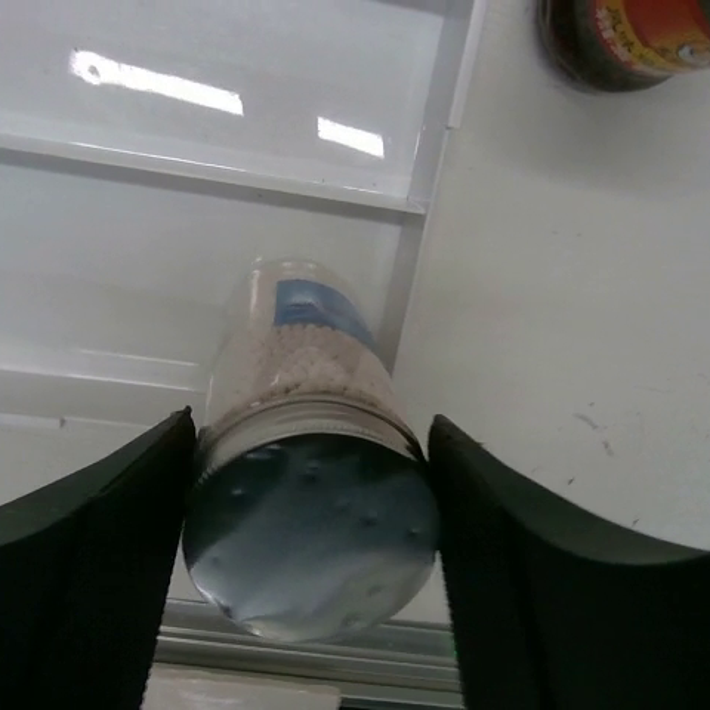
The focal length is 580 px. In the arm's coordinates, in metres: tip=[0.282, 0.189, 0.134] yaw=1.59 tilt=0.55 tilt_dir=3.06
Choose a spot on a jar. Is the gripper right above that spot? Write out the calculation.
Jar: at (311, 536)
Spot straight below the gripper: (311, 428)
Gap right in the image ≈ 0.000 m
Gap up in the image ≈ -0.009 m
Image right, in the arm's axes = (cos(yaw), sin(yaw)) = (cos(1.59), sin(1.59)) = (-0.019, 1.000)
Image up, in the arm's axes = (-sin(yaw), cos(yaw)) = (-1.000, -0.019)
Move = gap right × image right + gap up × image up = 0.000 × (-0.019, 1.000) + (-0.009) × (-1.000, -0.019) = (0.009, 0.000) m
Goal = tip + move = (0.282, 0.189) + (0.009, 0.000) = (0.291, 0.189) m
Distance to move = √(0.009² + 0.000²) = 0.009 m
Lined up (within 0.02 m)? 0.009 < 0.02, so yes
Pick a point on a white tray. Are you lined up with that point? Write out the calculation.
White tray: at (85, 163)
Spot straight below the gripper: (311, 428)
Gap right in the image ≈ -0.088 m
Gap up in the image ≈ 0.064 m
Image right, in the arm's axes = (cos(yaw), sin(yaw)) = (cos(1.59), sin(1.59)) = (-0.019, 1.000)
Image up, in the arm's axes = (-sin(yaw), cos(yaw)) = (-1.000, -0.019)
Move = gap right × image right + gap up × image up = -0.088 × (-0.019, 1.000) + 0.064 × (-1.000, -0.019) = (-0.062, -0.089) m
Goal = tip + move = (0.282, 0.189) + (-0.062, -0.089) = (0.220, 0.100) m
Distance to move = √((-0.062)² + (-0.089)²) = 0.108 m
Lined up (within 0.02 m)? 0.108 ≥ 0.02, so no
